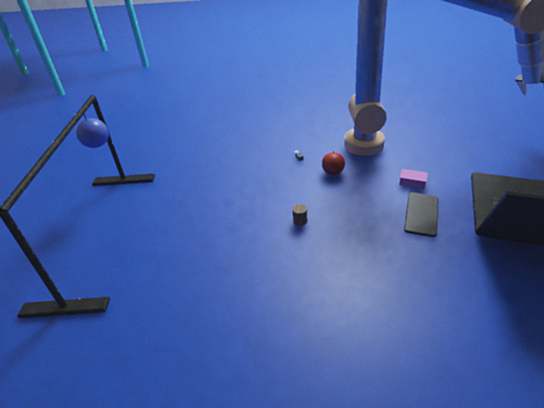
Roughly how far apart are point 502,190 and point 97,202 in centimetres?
99.3

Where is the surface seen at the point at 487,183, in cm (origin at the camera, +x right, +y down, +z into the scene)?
(52.6, -5.1, 94.8)

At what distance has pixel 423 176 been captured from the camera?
38.15 inches

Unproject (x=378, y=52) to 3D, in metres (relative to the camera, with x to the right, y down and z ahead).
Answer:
(0.257, -0.365, 0.945)

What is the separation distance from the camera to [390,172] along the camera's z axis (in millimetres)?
1033

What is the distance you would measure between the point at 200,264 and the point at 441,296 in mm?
474

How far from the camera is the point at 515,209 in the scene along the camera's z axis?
67.5 cm

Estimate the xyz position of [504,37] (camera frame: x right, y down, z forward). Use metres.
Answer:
(1.085, -0.776, 1.809)

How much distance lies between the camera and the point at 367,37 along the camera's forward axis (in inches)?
36.38

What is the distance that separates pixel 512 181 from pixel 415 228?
1.022 ft

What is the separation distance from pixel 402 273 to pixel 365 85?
0.493 meters

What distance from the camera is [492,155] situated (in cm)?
106.2

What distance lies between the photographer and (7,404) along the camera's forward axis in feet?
2.055

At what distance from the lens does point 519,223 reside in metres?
0.725

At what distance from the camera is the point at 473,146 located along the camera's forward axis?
3.614 feet

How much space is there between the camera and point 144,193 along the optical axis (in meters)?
1.035
